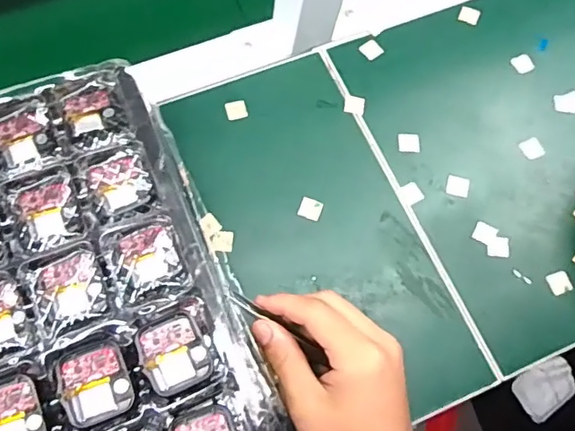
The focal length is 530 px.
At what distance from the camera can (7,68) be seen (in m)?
0.460

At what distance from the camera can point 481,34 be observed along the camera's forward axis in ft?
1.594

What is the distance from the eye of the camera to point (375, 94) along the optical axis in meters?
0.454

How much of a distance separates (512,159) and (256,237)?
0.223 meters

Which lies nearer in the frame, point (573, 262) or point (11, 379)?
point (11, 379)

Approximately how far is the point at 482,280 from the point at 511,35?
9.02 inches

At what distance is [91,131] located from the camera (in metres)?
0.342

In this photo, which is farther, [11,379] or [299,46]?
[299,46]

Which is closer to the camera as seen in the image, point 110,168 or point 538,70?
point 110,168

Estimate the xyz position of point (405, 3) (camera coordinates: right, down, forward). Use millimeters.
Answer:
(103, -191, 488)

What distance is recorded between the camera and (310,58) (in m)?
0.456

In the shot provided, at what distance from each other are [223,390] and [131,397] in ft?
0.171

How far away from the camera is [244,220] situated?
1.322 ft

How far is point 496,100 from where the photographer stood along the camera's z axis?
1.531 feet

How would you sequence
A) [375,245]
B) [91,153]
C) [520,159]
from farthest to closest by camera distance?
[520,159] → [375,245] → [91,153]

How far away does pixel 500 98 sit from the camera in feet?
1.536

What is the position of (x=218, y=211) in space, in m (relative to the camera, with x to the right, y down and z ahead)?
(-0.055, -0.003, 0.401)

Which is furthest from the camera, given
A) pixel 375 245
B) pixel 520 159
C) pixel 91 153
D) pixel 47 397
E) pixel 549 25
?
pixel 549 25

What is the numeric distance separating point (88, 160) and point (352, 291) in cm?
20.9

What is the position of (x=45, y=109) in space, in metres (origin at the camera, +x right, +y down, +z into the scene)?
(-0.164, -0.071, 0.340)

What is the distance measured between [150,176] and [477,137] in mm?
274

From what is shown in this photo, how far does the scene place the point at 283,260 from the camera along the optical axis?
1.304ft

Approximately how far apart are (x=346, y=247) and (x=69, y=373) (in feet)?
0.708
